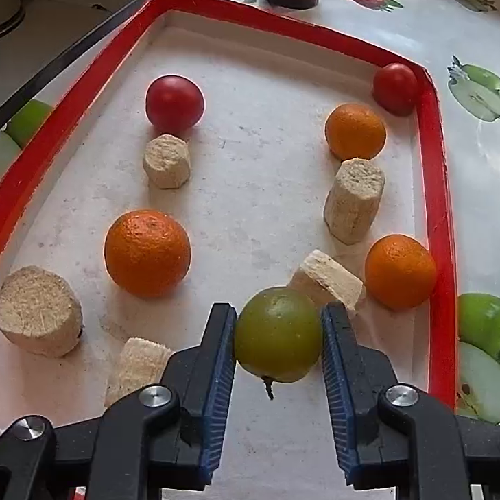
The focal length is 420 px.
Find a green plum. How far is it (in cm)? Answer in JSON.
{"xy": [279, 335], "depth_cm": 11.1}
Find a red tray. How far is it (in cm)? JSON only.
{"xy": [440, 196], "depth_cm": 21.8}
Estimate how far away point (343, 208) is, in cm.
19.9
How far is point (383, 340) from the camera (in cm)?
18.7
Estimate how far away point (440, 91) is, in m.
0.327
